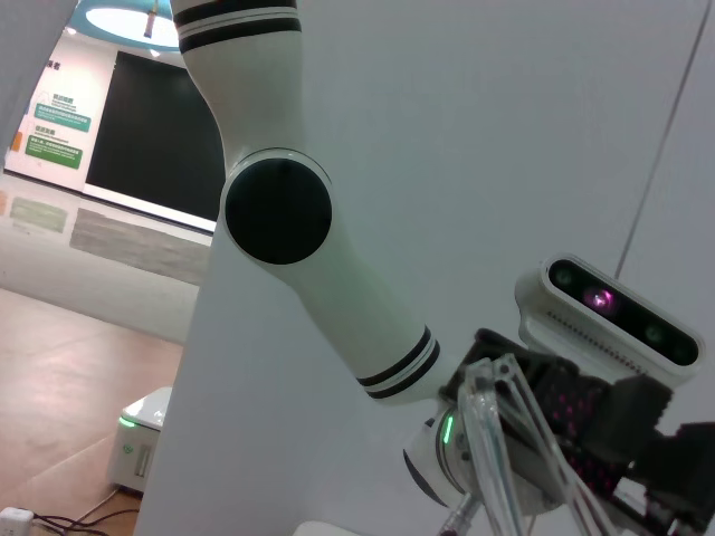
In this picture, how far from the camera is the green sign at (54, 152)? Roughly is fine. Roughly 159 inches from the viewpoint.
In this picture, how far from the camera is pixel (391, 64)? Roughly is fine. Roughly 26 inches from the viewpoint.
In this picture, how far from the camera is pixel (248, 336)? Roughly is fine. Roughly 27 inches from the viewpoint.
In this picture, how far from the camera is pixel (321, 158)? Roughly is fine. Roughly 27 inches from the viewpoint.
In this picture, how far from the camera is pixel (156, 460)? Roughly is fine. Roughly 28 inches from the viewpoint.
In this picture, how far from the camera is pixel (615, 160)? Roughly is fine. Roughly 25 inches from the viewpoint.
